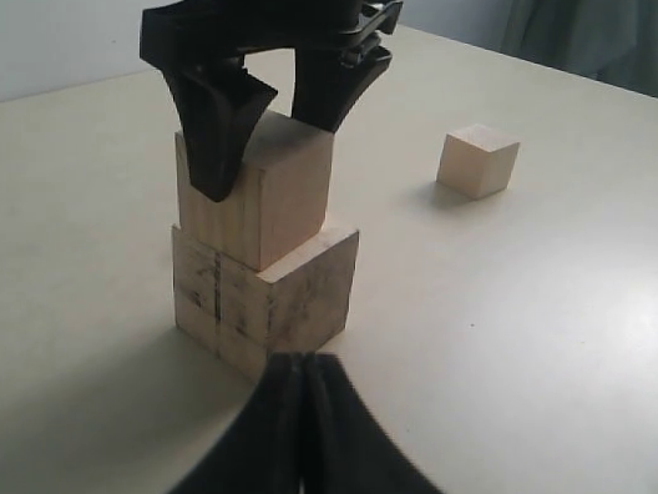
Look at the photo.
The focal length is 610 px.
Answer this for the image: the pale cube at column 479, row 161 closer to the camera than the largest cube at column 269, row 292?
no
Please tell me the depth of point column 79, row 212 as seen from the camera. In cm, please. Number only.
49.9
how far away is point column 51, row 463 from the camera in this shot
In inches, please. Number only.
12.2
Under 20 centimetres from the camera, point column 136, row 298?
no
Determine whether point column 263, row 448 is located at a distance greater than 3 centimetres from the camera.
yes
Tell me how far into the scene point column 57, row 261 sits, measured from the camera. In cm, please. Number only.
44.3
